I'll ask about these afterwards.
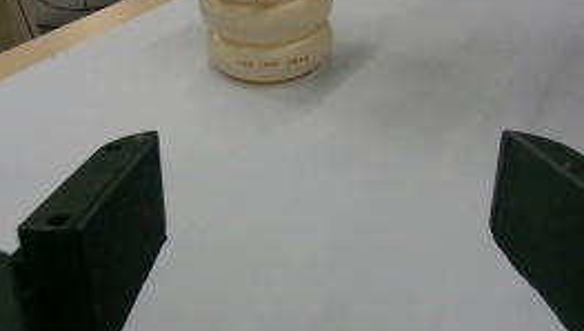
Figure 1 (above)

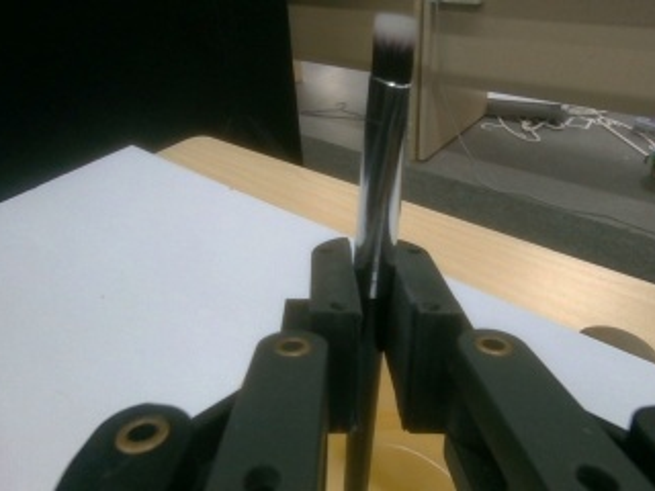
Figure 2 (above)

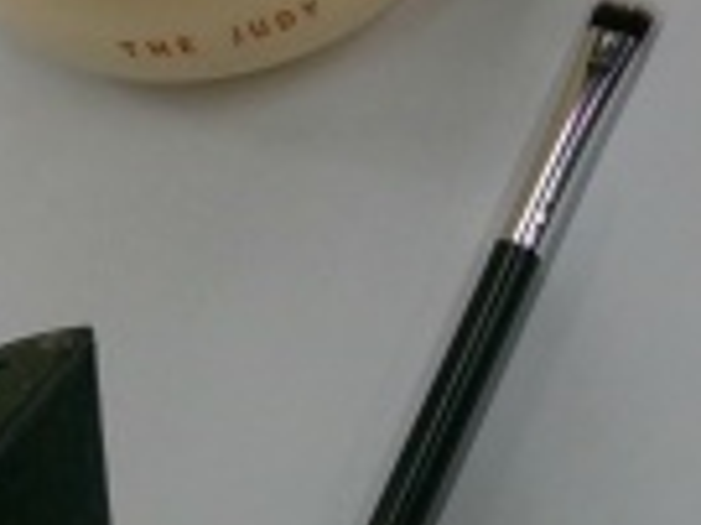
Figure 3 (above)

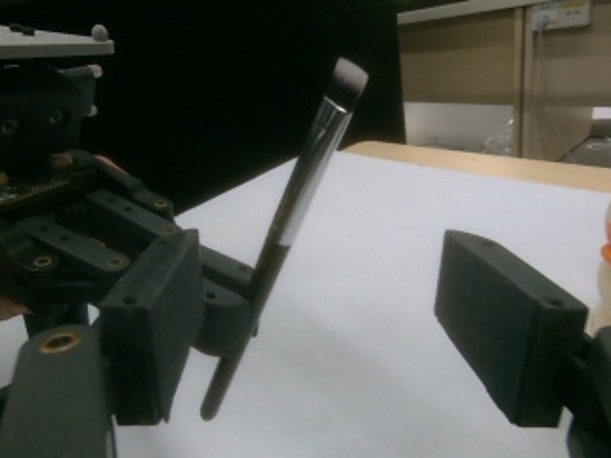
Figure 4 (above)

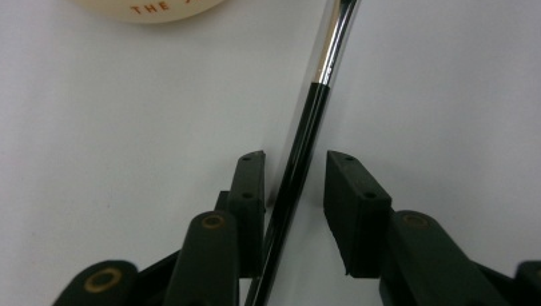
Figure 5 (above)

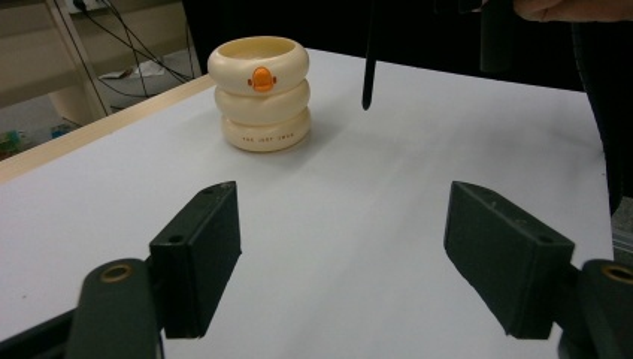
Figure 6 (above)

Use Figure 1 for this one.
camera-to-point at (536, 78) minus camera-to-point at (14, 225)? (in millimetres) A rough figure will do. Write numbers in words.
ninety-three millimetres
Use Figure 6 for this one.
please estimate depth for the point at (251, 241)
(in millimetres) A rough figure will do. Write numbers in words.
two hundred fifty-six millimetres
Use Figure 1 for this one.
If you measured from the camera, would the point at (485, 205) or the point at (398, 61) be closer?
the point at (485, 205)
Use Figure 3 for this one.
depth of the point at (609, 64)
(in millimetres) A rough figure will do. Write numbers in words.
one hundred eighty-six millimetres
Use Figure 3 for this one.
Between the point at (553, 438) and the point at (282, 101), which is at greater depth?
the point at (282, 101)
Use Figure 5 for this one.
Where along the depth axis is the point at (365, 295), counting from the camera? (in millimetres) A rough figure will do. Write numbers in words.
one hundred fifteen millimetres
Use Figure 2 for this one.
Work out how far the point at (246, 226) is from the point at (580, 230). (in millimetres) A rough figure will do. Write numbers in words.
one thousand three hundred forty-eight millimetres
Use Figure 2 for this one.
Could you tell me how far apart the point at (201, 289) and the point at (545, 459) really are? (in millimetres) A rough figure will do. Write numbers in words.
three hundred ten millimetres
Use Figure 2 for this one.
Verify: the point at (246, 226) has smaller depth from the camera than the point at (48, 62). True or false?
true
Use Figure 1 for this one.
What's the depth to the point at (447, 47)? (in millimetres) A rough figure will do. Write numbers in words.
four hundred three millimetres
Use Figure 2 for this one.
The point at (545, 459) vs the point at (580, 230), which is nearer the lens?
the point at (545, 459)
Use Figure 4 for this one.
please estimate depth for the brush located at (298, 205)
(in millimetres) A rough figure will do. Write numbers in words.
one hundred seven millimetres
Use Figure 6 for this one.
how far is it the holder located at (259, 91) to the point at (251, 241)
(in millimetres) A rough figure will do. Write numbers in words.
one hundred thirty-seven millimetres
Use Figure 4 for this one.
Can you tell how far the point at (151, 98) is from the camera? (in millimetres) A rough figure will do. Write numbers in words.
nine hundred fifteen millimetres
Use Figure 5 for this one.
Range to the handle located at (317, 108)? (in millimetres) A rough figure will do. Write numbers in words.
one hundred fifteen millimetres
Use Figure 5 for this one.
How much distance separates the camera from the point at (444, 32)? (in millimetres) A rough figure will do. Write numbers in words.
one hundred twelve millimetres
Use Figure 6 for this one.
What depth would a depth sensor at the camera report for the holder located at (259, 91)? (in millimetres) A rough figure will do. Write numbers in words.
three hundred millimetres
